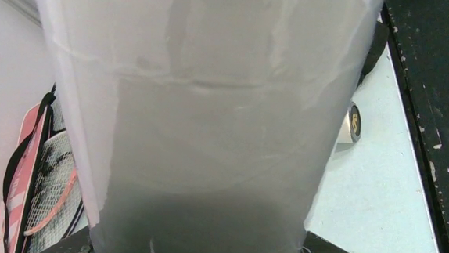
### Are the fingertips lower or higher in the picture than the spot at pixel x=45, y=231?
The fingertips are higher in the picture.

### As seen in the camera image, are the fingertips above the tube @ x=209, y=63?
No.

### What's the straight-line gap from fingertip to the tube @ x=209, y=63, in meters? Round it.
About 0.11 m straight-line.

